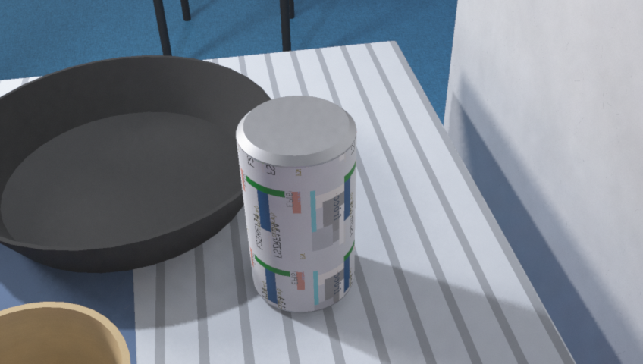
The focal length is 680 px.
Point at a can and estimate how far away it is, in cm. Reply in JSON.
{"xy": [299, 200], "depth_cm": 36.3}
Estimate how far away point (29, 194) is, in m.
0.514
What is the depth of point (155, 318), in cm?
42.4
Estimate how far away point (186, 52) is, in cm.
230.6
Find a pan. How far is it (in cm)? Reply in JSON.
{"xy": [121, 161], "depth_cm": 54.4}
